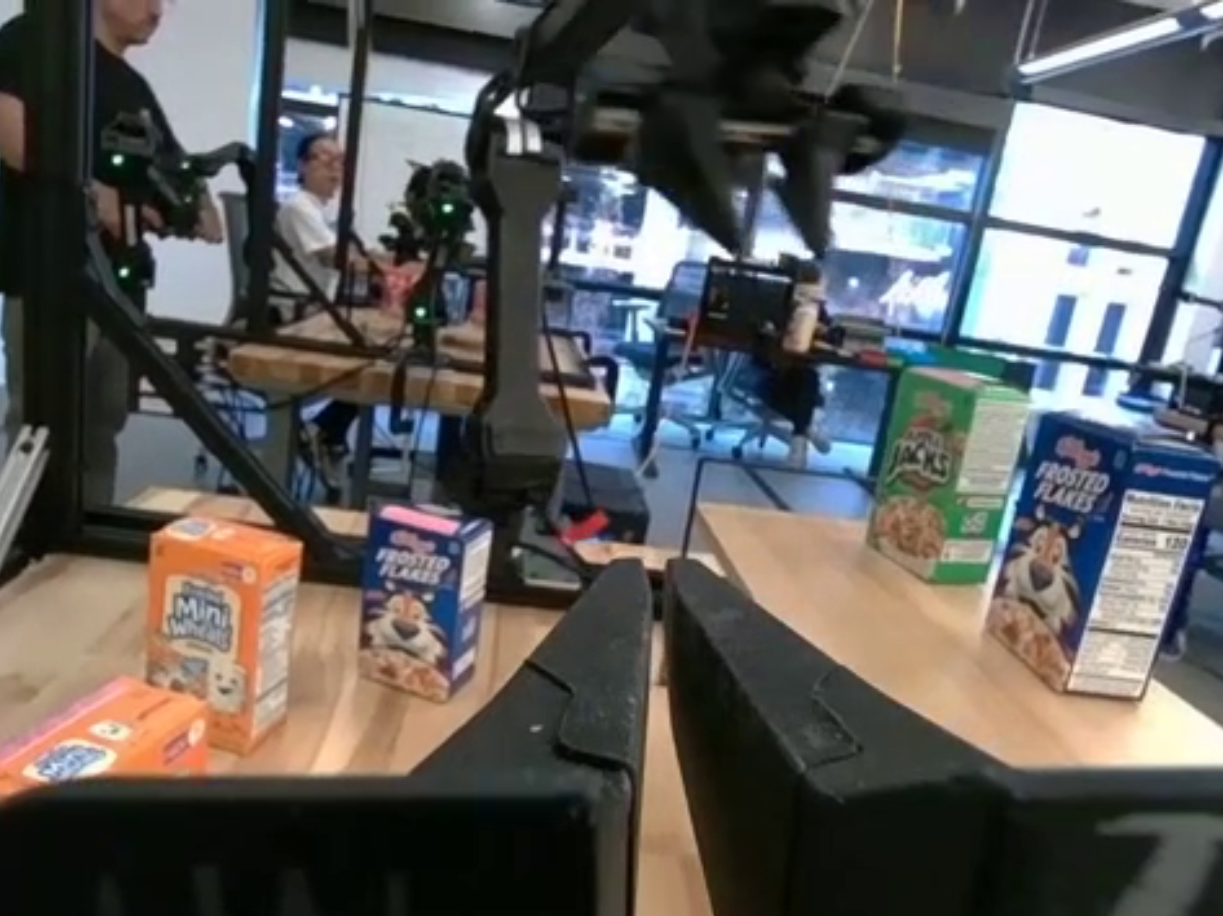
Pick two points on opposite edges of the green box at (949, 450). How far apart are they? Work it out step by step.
Real size ≈ 12.5 cm
Endpoints: (918, 572), (970, 374)
Apparent size = sqrt((970 - 918)^2 + (572 - 374)^2) = 205 px
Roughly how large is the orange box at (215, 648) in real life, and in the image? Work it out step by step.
Real size ≈ 11.4 cm
Endpoints: (209, 718), (228, 525)
Apparent size = sqrt((228 - 209)^2 + (718 - 525)^2) = 194 px
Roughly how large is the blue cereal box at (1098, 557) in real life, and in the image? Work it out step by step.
Real size ≈ 12.1 cm
Endpoints: (1064, 688), (1133, 431)
Apparent size = sqrt((1133 - 1064)^2 + (688 - 431)^2) = 266 px
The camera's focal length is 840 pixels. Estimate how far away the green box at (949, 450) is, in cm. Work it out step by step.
Distance from the camera = focal length * real size / apparent size = 840 * 12.5 / 205 = 51.2 cm
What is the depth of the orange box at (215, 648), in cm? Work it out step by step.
Distance from the camera = focal length * real size / apparent size = 840 * 11.4 / 194 = 49.4 cm
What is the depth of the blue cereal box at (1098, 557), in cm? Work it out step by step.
Distance from the camera = focal length * real size / apparent size = 840 * 12.1 / 266 = 38.2 cm
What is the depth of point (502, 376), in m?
0.701
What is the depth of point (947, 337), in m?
4.846
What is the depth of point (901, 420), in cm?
56.5
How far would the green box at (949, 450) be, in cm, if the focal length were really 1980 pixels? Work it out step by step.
Distance from the camera = focal length * real size / apparent size = 1980 * 12.5 / 205 = 120.7 cm
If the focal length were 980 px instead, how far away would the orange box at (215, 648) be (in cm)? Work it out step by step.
Distance from the camera = focal length * real size / apparent size = 980 * 11.4 / 194 = 57.6 cm
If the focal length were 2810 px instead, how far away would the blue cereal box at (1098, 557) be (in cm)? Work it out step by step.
Distance from the camera = focal length * real size / apparent size = 2810 * 12.1 / 266 = 127.8 cm
